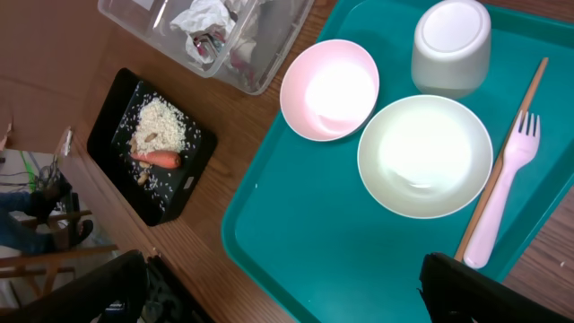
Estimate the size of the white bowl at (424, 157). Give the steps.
Real size ≈ 11.9 cm
Edge pixels: (425, 95), (425, 218)
Size in pixels = 218 - 95 = 123 px
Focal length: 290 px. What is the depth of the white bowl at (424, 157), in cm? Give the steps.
Distance = focal length * real size / size in pixels = 290 * 11.9 / 123 = 28.1 cm
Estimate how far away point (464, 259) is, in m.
0.285
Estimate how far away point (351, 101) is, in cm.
36.0
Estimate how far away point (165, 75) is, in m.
0.539
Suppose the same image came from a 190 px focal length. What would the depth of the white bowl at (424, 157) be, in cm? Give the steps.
Distance = focal length * real size / size in pixels = 190 * 11.9 / 123 = 18.4 cm
